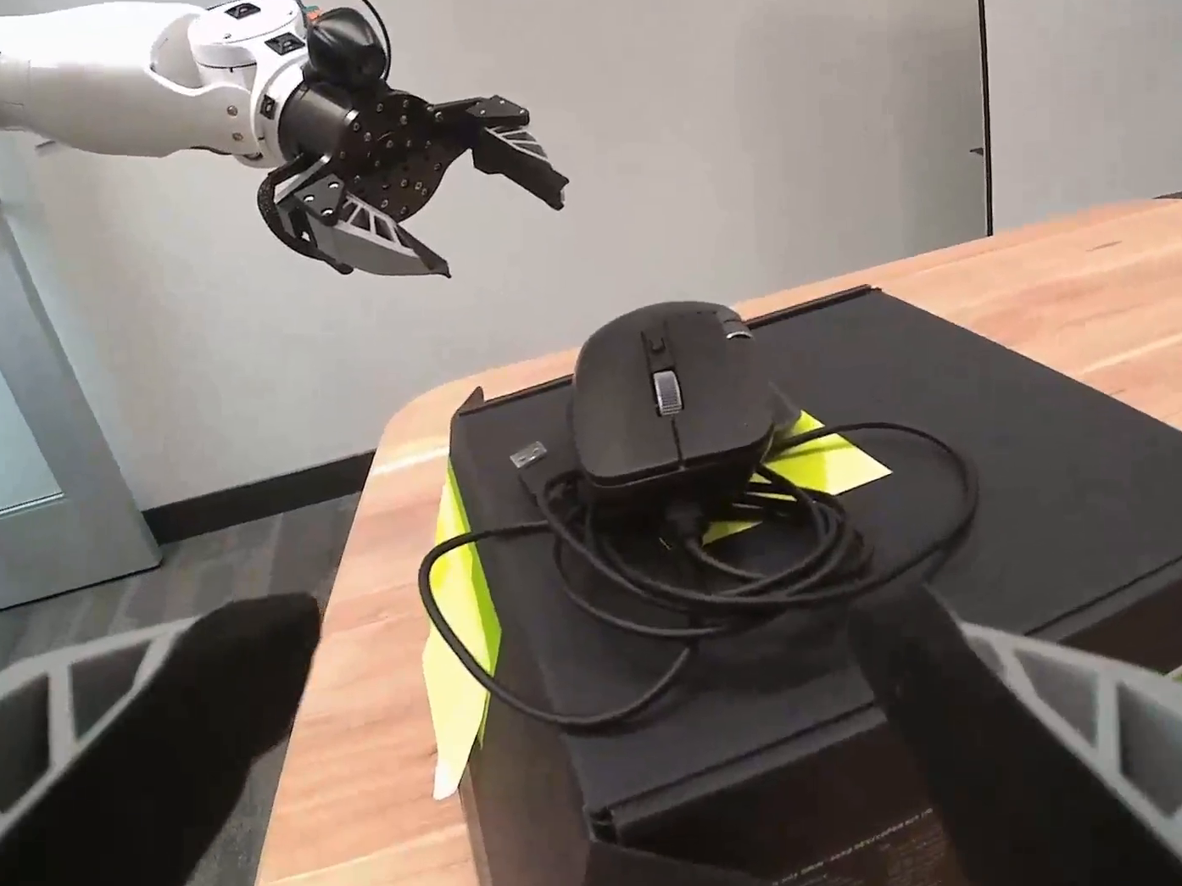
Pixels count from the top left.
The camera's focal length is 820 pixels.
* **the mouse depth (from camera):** 24 cm
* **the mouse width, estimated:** 6 cm
